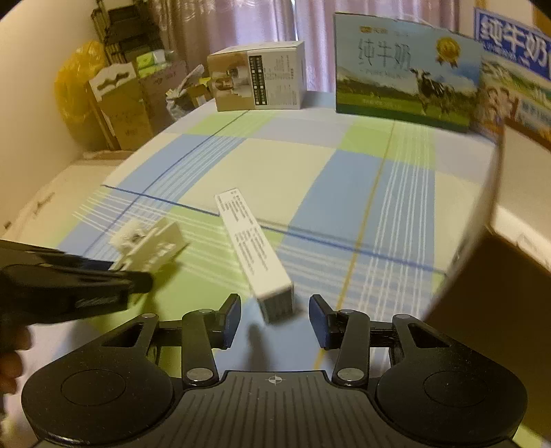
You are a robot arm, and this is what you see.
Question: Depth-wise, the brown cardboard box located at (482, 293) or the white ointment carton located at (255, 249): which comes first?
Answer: The closer one is the brown cardboard box.

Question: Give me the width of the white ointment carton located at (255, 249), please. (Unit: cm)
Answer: Maybe 2.7 centimetres.

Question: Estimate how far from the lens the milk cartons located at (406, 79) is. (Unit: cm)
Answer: 34.6 centimetres, roughly.

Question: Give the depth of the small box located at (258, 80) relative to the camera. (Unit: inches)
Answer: The small box located at (258, 80) sits about 17.1 inches away.

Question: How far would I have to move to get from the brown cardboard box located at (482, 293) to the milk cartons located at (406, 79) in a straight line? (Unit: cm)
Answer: Roughly 42.2 centimetres in a straight line.

